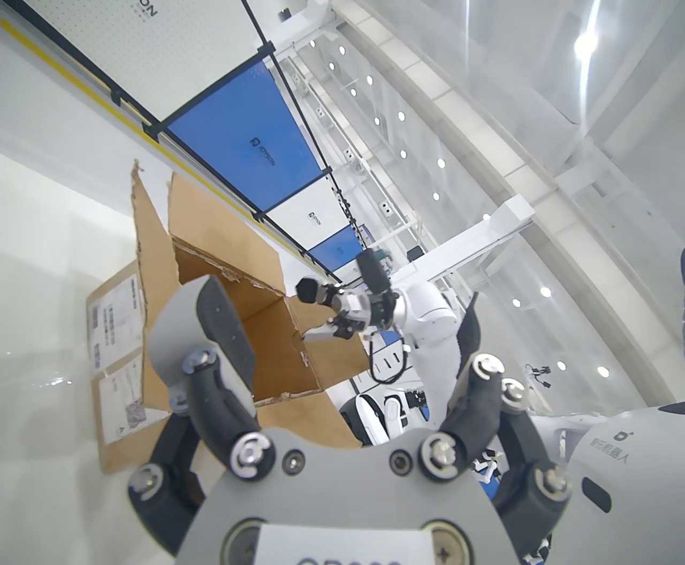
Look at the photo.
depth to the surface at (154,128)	1892 millimeters
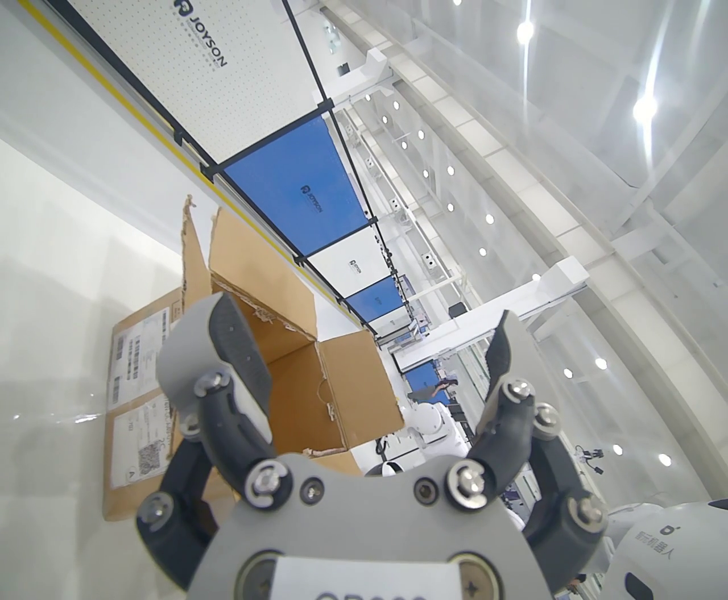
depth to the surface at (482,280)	6561 millimeters
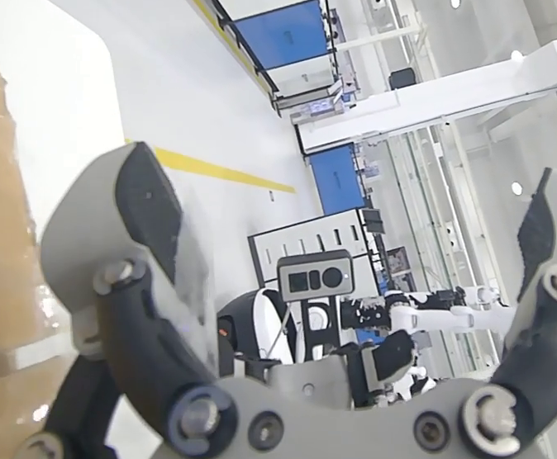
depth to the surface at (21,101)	411 millimeters
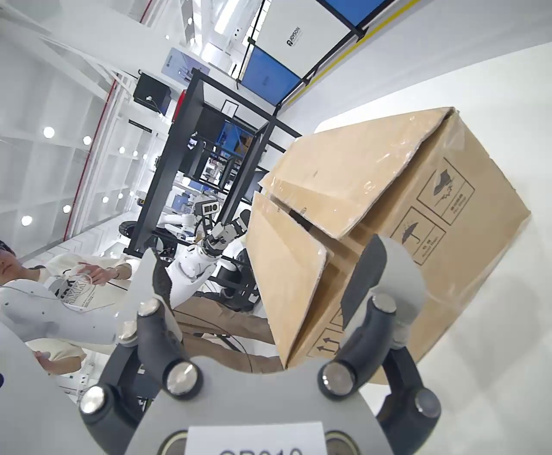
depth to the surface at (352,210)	161 millimeters
